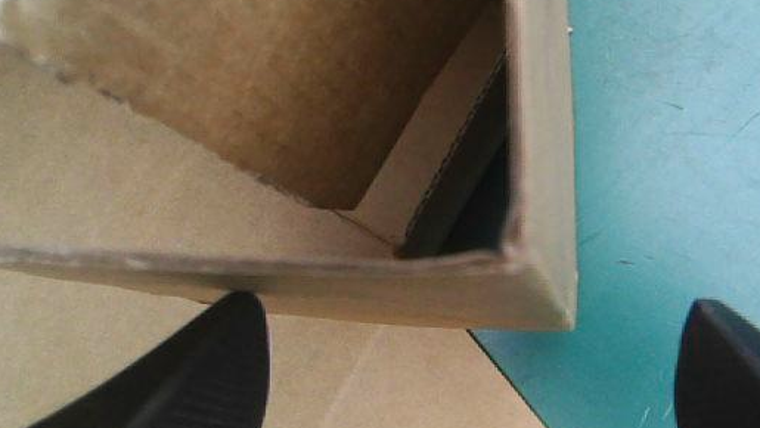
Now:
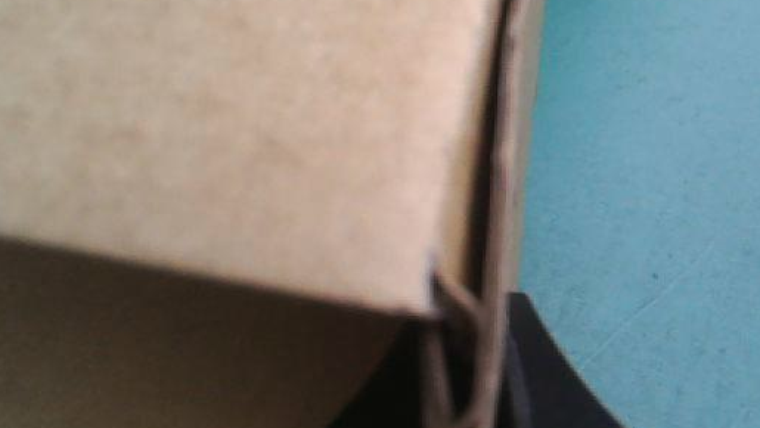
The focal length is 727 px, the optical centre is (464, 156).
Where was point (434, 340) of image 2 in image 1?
on the gripper
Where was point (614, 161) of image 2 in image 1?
out of view
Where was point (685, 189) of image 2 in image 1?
out of view
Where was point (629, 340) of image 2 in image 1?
out of view
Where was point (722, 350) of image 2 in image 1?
out of view
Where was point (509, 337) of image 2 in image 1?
on the gripper
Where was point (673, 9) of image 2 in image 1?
out of view
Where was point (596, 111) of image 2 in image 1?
out of view
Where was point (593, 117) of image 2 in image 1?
out of view
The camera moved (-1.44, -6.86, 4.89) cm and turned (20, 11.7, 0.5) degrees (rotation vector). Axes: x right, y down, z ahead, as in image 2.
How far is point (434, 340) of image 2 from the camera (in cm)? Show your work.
Same point in image 1: it moves with the camera, so can't triangulate
Depth by eye: about 10.0 cm
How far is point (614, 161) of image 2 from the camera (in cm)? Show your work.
Same point in image 1: out of view, so can't triangulate
Depth by eye: about 27.0 cm
